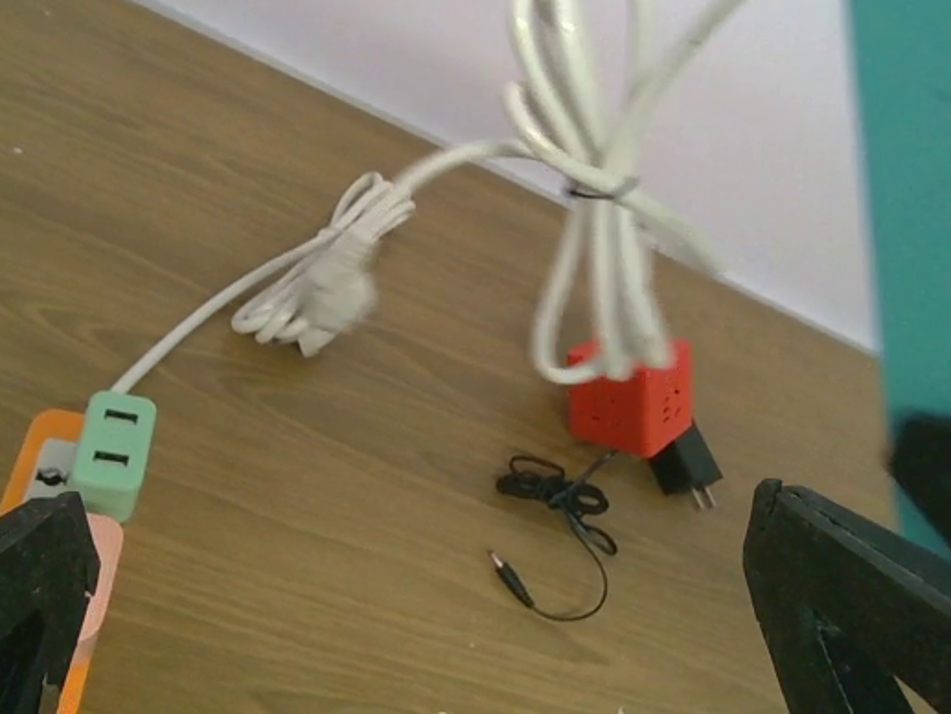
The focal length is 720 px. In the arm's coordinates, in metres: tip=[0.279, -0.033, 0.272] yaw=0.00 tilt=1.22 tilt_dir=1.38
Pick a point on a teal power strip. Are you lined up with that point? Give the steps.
Teal power strip: at (928, 4)
Where the gripper would land, going straight down: below the image
Offset right in the image ≈ 0.097 m
Offset up in the image ≈ 0.113 m
Image right, in the arm's axes = (cos(yaw), sin(yaw)) = (cos(0.00), sin(0.00)) = (1.000, 0.000)
Image up, in the arm's axes = (-sin(yaw), cos(yaw)) = (0.000, 1.000)
Move = offset right × image right + offset up × image up = 0.097 × (1.000, 0.000) + 0.113 × (0.000, 1.000) = (0.097, 0.113) m
Goal = tip + move = (0.279, -0.033) + (0.097, 0.113) = (0.376, 0.080) m
Distance to move = √(0.097² + 0.113²) = 0.149 m
Lined up (within 0.02 m)? 0.149 ≥ 0.02, so no
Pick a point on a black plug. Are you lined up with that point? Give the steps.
Black plug: at (683, 466)
Where the gripper would land, going straight down: below the image
Offset right in the image ≈ 0.312 m
Offset up in the image ≈ 0.186 m
Image right, in the arm's axes = (cos(yaw), sin(yaw)) = (cos(0.00), sin(0.00)) = (1.000, 0.000)
Image up, in the arm's axes = (-sin(yaw), cos(yaw)) = (0.000, 1.000)
Move = offset right × image right + offset up × image up = 0.312 × (1.000, 0.000) + 0.186 × (0.000, 1.000) = (0.312, 0.186) m
Goal = tip + move = (0.279, -0.033) + (0.312, 0.186) = (0.591, 0.153) m
Distance to move = √(0.312² + 0.186²) = 0.363 m
Lined up (within 0.02 m)? 0.363 ≥ 0.02, so no
